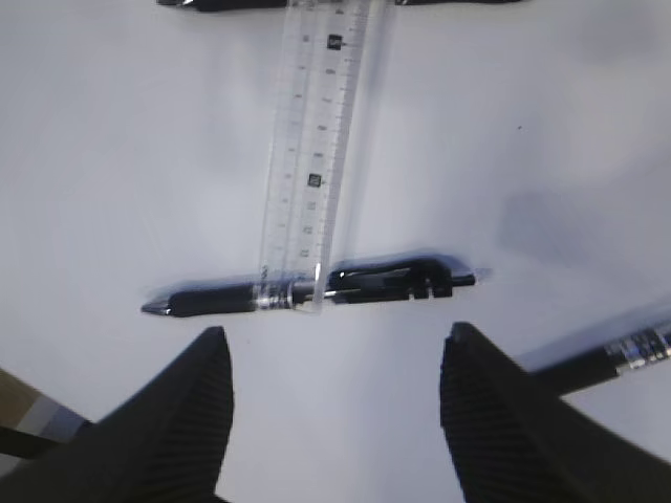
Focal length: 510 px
- Based on the image, should the gripper go left or right to approach the black pen at [362, 288]?
- Right
- Would advancing the gripper 4 centimetres along its pointing direction leave the fingertips short of the point level with the black pen at [362, 288]?
- Yes
- Could you work out how the black pen at [362, 288] must move to reach the ruler at [316, 147], in terms of the camera's left/right, up/down and forward/back?
- Left: 1.9 centimetres; up: 5.7 centimetres; back: 0.3 centimetres
